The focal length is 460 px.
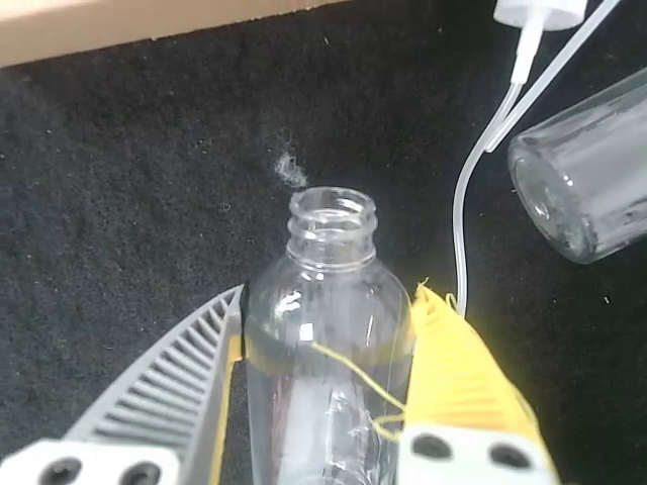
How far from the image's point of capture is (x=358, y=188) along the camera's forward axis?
0.592 ft

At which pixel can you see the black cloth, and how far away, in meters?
[132, 201], 0.194 meters

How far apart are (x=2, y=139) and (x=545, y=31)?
0.22 m

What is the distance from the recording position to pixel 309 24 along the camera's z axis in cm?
17.2

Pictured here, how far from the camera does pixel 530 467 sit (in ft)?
0.24

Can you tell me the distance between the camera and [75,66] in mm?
188

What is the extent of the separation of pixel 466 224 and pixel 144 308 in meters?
0.14

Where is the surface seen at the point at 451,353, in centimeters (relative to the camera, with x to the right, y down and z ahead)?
(3.0, 2.6, 10.8)

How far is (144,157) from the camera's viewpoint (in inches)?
7.47

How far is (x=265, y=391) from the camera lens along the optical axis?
12.4cm

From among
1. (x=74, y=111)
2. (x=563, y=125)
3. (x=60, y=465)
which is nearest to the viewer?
(x=60, y=465)

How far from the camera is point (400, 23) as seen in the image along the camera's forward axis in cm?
16.7

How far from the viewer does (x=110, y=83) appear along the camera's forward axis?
7.35 inches

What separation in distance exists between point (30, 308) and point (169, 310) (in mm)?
72

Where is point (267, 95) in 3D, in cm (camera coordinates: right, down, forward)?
(-2.2, -5.8, 17.8)

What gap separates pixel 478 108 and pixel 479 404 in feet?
0.38

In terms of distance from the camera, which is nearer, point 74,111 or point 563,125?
point 563,125

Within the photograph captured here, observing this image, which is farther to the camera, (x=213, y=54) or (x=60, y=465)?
(x=213, y=54)
